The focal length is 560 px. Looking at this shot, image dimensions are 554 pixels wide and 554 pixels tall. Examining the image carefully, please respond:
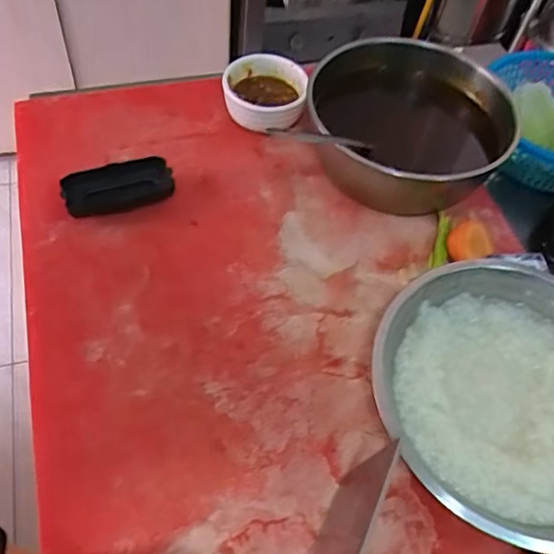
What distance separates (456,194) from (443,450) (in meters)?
0.310

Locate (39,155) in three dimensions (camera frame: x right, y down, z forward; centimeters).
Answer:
(-26.1, -13.4, 61.5)

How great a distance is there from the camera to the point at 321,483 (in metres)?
0.451

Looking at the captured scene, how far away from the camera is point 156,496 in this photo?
0.432 metres

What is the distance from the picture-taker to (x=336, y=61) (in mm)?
638

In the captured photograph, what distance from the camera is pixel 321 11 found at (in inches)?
55.74

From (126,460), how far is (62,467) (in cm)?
4.9

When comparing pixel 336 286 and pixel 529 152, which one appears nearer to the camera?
pixel 336 286

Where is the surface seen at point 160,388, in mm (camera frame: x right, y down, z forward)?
(-100, 96, 482)

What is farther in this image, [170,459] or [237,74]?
[237,74]

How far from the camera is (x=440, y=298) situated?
19.43 inches

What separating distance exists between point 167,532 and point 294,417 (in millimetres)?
133

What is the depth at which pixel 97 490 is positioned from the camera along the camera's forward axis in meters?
0.433

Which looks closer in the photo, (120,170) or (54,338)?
(54,338)

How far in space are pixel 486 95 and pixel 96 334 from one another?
0.484 metres

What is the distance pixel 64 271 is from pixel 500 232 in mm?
459

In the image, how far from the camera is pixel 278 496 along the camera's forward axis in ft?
1.453

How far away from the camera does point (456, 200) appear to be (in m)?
0.629

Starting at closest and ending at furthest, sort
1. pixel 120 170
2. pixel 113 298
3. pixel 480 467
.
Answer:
pixel 480 467 → pixel 113 298 → pixel 120 170

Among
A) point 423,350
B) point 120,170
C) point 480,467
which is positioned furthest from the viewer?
point 120,170

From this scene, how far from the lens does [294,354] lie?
51.3cm

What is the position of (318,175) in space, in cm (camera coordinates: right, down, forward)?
(4.6, -11.5, 63.6)
